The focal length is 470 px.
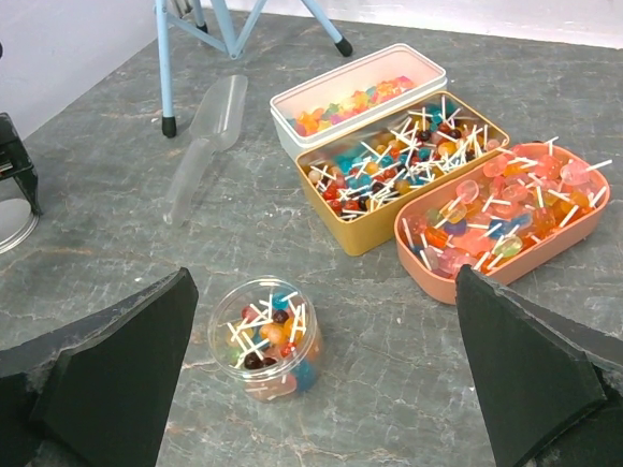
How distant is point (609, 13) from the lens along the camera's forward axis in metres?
0.584

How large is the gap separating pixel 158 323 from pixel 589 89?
0.592 metres

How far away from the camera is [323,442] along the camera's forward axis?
1.126 ft

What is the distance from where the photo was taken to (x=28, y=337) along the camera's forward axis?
0.462 meters

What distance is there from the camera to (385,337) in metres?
0.388

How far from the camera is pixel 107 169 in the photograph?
61.9cm

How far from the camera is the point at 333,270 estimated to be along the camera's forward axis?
44.2cm

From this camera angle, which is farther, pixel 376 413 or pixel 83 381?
pixel 376 413

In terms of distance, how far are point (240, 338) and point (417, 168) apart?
242mm

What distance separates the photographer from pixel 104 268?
0.503 metres

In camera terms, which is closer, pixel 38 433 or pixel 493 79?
pixel 38 433

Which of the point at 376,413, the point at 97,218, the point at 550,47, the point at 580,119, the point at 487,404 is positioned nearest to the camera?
the point at 487,404

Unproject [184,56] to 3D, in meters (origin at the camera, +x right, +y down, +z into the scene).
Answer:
(-0.215, -0.301, 0.789)

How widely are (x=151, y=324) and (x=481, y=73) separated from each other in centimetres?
59.8

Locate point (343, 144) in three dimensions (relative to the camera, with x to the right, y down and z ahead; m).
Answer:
(0.035, -0.096, 0.500)

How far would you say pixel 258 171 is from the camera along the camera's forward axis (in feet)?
1.825

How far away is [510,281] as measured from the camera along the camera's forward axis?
0.384 meters

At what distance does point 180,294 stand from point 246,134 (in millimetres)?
495

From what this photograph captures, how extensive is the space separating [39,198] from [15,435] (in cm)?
62.6

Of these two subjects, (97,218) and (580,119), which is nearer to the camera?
(580,119)

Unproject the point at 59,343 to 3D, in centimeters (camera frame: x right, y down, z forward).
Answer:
(-4.7, 2.1, 8.9)

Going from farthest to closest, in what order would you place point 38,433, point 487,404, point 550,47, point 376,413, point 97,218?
point 550,47, point 97,218, point 376,413, point 487,404, point 38,433

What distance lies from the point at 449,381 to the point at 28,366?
331mm
